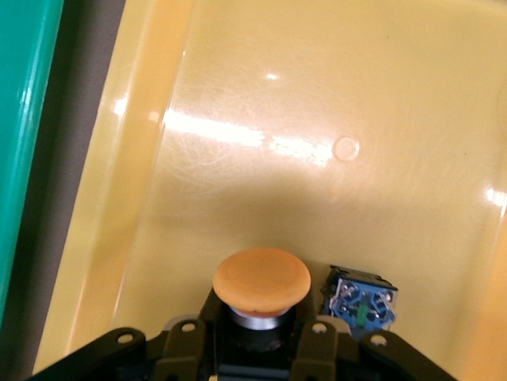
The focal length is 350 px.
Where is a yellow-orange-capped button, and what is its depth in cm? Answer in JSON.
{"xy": [262, 281], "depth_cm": 12.9}
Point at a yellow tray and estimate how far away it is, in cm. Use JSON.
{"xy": [365, 116], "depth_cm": 20.8}
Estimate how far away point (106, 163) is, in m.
0.174
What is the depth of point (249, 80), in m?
0.202
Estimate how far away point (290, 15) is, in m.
0.203
